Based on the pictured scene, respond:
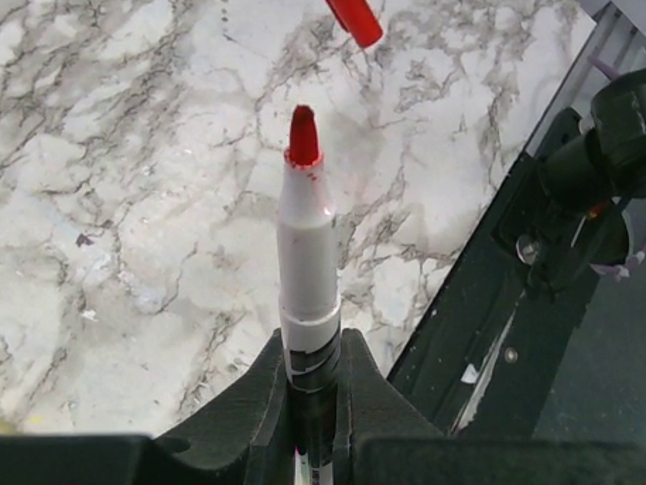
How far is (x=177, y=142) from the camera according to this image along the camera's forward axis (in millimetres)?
385

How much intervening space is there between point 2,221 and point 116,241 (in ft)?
0.204

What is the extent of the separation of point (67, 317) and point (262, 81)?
223 mm

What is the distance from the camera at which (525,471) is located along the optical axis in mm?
32

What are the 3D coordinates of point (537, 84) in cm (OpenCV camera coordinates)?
(22.2, -16.3, 57.0)

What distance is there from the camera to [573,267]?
0.493 meters

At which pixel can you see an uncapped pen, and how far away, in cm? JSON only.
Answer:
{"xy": [308, 242], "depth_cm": 8.0}

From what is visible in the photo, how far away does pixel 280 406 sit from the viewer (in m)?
0.092

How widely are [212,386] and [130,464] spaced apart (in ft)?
1.044

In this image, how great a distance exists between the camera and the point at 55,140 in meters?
0.352

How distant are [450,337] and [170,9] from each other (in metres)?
0.322

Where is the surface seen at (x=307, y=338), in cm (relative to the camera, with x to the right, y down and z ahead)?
(-0.3, 1.7, 9.5)

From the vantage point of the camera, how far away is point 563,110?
1.854ft

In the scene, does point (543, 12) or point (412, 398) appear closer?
point (412, 398)

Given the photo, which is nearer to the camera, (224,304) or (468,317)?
(224,304)

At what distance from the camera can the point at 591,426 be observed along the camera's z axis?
1.460 ft

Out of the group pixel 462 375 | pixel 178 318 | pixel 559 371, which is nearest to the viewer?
pixel 178 318

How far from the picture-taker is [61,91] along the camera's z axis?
0.365m

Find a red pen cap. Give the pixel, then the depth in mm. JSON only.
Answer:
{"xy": [345, 3], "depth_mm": 202}
